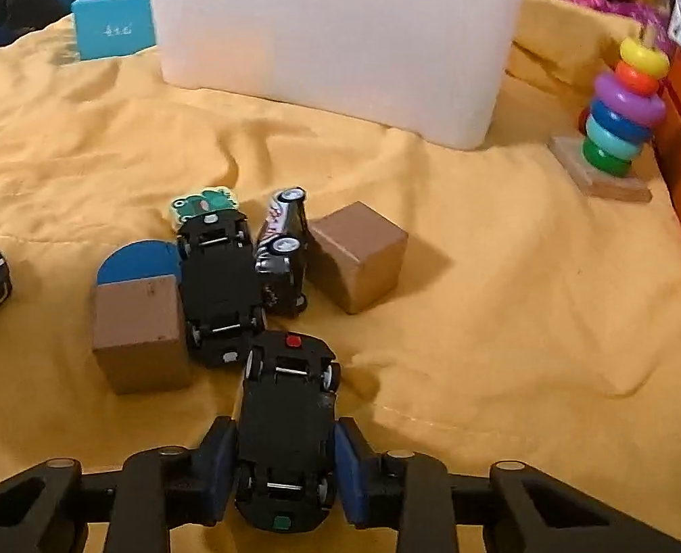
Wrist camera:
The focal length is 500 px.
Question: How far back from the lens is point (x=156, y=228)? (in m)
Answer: 0.211 m

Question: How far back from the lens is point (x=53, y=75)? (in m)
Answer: 0.321 m

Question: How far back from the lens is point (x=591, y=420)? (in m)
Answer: 0.157 m

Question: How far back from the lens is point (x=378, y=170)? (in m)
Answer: 0.256 m

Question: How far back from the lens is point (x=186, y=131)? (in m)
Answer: 0.253 m

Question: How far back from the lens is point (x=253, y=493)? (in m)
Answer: 0.113 m

